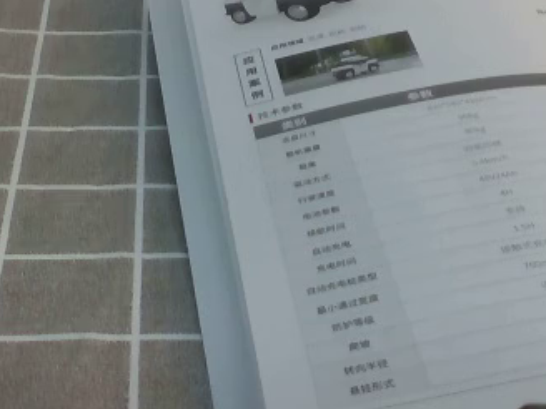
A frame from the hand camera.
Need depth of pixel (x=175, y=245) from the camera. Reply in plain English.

The range from the camera to pixel (x=175, y=245) is 38.8 centimetres.

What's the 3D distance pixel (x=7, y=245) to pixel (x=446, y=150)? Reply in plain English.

A straight line from pixel (x=7, y=245) to pixel (x=446, y=150) would be 17.0 centimetres long.

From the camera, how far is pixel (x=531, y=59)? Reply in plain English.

Pixel (x=531, y=59) sits 41.9 centimetres from the camera.

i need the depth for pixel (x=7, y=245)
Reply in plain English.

Pixel (x=7, y=245) has a depth from the camera of 38.2 centimetres.

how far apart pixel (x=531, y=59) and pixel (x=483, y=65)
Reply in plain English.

Measured point to point, pixel (x=531, y=59) and pixel (x=483, y=65) are 2.0 centimetres apart.

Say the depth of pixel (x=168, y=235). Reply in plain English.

Pixel (x=168, y=235) sits 39.2 centimetres from the camera.

